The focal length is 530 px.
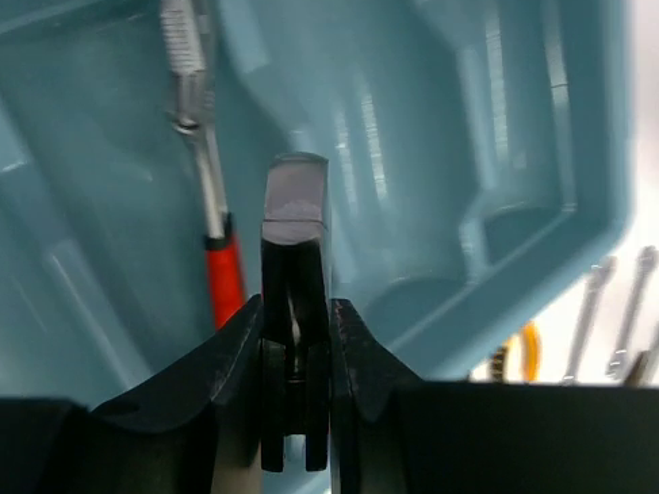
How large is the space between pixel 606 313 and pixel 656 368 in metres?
0.200

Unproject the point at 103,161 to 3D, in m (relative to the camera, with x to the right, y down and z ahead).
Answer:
(-0.112, -0.042, 0.259)

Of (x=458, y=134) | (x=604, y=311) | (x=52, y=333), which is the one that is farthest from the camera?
(x=604, y=311)

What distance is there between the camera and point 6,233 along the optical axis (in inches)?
9.48

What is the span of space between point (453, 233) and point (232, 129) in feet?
0.588

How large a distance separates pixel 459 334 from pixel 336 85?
0.181m

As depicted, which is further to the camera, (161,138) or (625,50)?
(625,50)

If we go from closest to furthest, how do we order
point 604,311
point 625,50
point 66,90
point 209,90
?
1. point 209,90
2. point 66,90
3. point 625,50
4. point 604,311

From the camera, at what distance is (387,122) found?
0.352 meters

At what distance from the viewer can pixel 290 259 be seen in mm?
111

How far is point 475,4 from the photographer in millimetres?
371

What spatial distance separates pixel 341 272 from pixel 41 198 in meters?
0.209

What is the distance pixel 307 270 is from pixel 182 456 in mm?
65

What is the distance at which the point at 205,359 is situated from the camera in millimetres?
95

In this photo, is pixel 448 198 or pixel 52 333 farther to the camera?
pixel 448 198

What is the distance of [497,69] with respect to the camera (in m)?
0.394

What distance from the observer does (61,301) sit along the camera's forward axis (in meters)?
0.212

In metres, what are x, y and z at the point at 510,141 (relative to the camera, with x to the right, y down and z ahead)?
(0.144, -0.084, 0.422)

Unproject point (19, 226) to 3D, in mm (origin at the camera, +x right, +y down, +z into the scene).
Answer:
(-122, -8, 205)

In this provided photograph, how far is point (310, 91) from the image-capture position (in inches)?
12.59

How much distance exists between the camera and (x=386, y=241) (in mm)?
387

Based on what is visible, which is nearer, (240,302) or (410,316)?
(240,302)

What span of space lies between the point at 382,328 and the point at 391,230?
0.071m
